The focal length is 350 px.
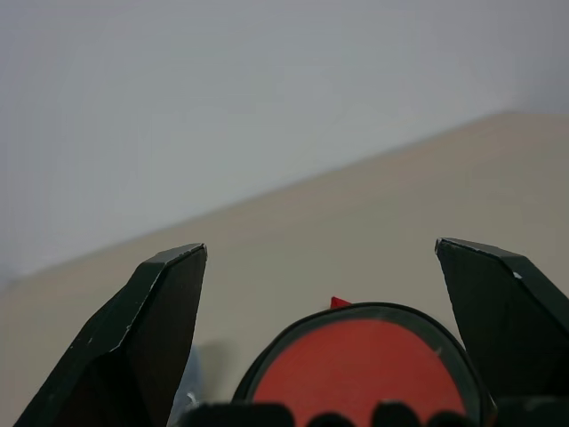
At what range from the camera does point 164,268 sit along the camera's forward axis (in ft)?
0.249

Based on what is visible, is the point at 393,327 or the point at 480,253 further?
the point at 393,327

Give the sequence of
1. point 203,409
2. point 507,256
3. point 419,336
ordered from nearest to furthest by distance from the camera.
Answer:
point 203,409 → point 507,256 → point 419,336

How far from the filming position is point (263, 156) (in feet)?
2.242

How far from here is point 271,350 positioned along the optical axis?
0.259 metres

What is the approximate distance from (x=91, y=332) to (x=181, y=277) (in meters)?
0.025

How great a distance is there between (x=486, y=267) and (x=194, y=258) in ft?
0.234

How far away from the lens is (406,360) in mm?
209

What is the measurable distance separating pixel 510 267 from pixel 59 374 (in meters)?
0.087

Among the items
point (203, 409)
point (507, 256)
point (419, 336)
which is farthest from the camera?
point (419, 336)

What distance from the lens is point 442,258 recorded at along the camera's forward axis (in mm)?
100

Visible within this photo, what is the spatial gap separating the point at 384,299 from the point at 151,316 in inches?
10.70

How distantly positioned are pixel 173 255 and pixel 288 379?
0.594ft

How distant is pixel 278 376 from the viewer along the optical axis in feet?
0.776

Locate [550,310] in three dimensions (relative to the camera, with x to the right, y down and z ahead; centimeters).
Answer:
(4.9, 1.7, 6.2)

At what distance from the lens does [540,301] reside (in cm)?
6.4

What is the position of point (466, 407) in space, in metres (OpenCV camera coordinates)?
(0.089, 0.093, 0.165)

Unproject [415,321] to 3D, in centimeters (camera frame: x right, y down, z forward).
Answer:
(9.0, 7.1, 23.0)

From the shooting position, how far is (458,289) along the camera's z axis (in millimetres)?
92

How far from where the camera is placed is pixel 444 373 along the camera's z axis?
19.4 cm

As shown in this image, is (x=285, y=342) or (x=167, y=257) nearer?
(x=167, y=257)
